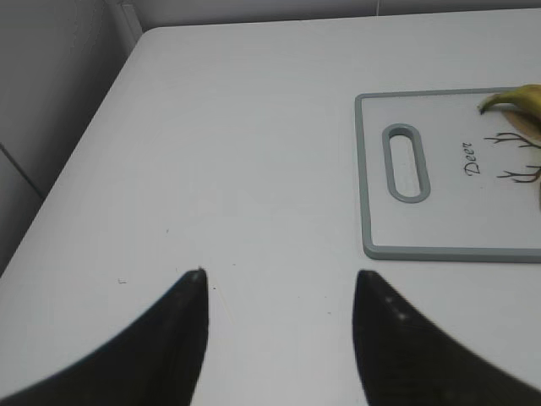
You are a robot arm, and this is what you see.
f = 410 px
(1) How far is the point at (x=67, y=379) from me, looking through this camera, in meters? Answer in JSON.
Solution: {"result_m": 0.068}
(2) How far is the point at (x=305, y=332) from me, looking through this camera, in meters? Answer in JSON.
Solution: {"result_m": 0.346}
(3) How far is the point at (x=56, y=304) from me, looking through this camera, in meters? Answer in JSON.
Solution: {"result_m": 0.394}
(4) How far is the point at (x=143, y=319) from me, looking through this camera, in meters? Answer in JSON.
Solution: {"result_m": 0.090}
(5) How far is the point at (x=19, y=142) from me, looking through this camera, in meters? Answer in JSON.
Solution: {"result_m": 0.506}
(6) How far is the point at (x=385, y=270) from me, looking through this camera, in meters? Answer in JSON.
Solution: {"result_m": 0.373}
